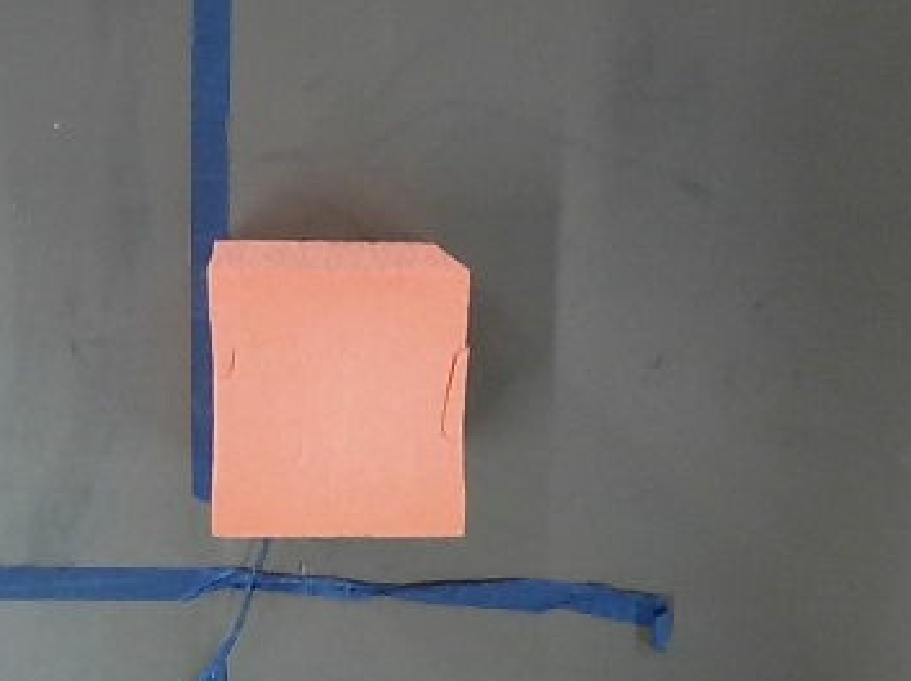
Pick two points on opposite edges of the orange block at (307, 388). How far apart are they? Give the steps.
Actual size ≈ 5.5 cm
Opposite edges: (215, 388), (463, 388)
Size in pixels = 463 - 215 = 248 px
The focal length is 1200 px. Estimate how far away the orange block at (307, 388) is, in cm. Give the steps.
Distance = focal length × actual size / size in pixels = 1200 × 5.5 / 248 = 26.6 cm
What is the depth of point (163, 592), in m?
0.337
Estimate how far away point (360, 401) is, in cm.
26.9
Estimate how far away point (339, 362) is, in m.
0.267
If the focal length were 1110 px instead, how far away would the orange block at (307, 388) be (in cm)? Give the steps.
Distance = focal length × actual size / size in pixels = 1110 × 5.5 / 248 = 24.6 cm
